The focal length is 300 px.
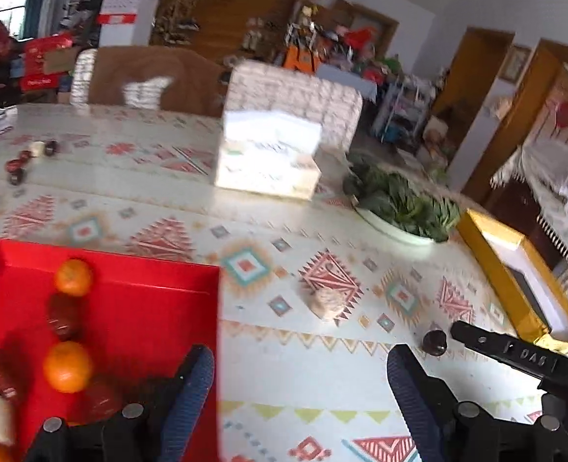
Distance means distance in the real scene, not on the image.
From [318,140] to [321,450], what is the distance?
37.5 cm

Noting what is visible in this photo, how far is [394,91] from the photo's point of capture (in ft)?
11.50

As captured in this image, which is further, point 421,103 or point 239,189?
point 421,103

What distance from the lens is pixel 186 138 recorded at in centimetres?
51.0

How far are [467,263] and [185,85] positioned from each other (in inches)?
32.14

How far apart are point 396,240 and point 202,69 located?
2.321 ft

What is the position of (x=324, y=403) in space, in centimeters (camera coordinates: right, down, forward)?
(3.0, 13.1, 20.2)

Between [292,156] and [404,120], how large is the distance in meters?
3.86

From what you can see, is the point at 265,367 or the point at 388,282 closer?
the point at 265,367

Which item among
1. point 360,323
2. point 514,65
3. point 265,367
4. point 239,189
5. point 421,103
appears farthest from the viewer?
point 421,103

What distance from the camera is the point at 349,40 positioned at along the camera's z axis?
2.57 m

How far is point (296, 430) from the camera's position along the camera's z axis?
0.588ft

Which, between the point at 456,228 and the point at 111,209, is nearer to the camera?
the point at 111,209

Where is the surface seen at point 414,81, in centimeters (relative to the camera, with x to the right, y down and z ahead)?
(163.8, -199.9, 331.6)

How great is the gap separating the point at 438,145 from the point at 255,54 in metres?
2.35

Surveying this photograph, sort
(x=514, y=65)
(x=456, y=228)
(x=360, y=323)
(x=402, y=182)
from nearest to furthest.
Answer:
(x=360, y=323) < (x=402, y=182) < (x=456, y=228) < (x=514, y=65)

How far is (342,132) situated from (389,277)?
2.186 ft

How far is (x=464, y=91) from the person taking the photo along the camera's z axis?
9.562 ft

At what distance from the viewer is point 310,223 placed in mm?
393

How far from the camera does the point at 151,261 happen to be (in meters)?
0.23

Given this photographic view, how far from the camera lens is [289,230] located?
36.7 centimetres

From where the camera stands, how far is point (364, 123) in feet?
12.69

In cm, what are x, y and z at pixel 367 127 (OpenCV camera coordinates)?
(112.2, -144.9, 388.1)
